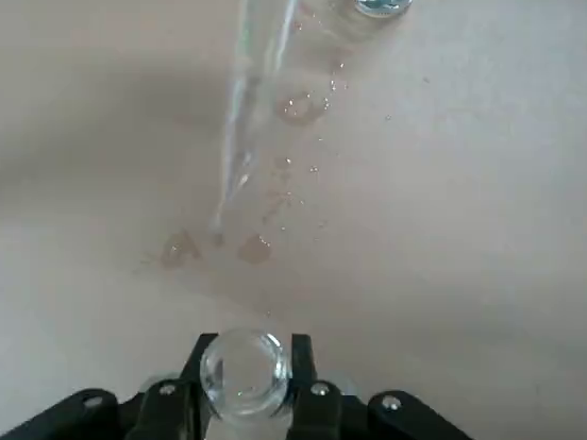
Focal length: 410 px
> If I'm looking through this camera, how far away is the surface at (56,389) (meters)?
0.270 meters
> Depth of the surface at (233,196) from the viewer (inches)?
12.2 inches
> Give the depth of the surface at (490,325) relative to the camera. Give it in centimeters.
28.0 centimeters
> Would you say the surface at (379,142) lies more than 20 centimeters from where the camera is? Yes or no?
Yes
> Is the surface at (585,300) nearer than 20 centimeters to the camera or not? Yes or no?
No
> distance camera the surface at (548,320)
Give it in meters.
0.281 meters
